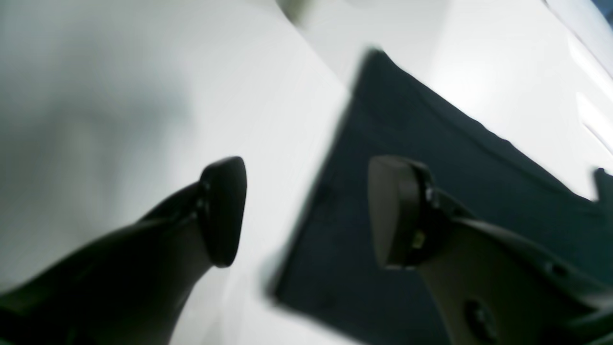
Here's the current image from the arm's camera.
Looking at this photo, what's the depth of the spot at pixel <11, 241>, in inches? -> Roughly 6.9 inches.
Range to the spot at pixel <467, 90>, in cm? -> Its depth is about 36.5 centimetres.
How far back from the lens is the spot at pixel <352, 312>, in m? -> It's 0.216 metres away.
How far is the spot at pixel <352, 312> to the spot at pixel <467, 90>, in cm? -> Around 33.4 centimetres, point to point.
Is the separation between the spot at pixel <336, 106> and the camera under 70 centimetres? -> yes
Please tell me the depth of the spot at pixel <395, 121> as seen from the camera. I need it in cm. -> It's 30.9 centimetres away.
